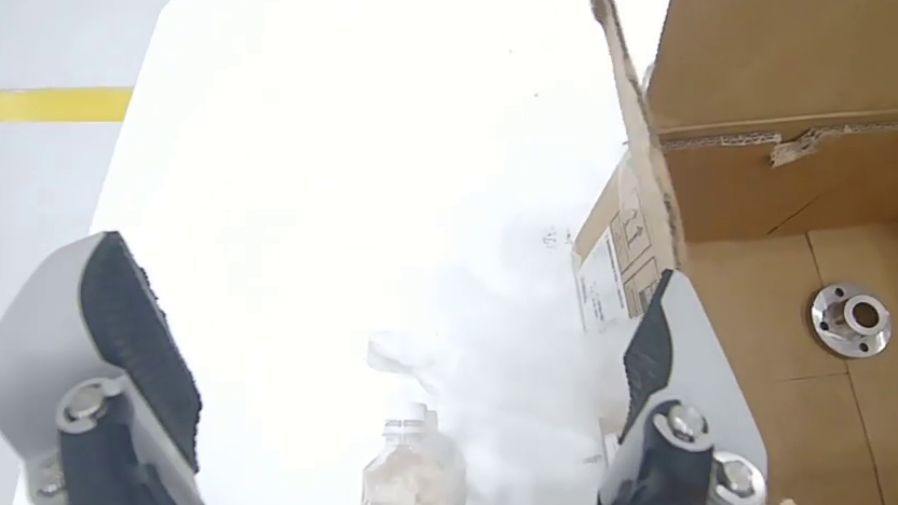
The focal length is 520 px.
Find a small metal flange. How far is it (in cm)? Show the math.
Pixel: (852, 317)
Endpoints: (811, 300), (887, 344)
Size in the image = √((887 − 811)² + (344 − 300)²) = 88 px
Actual size ≈ 5.9 cm
Distance from the camera = focal length × actual size ÷ size in the image = 520 × 5.9 ÷ 88 = 34.9 cm
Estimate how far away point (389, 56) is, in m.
0.488
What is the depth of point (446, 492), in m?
0.334
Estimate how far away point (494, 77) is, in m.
0.471
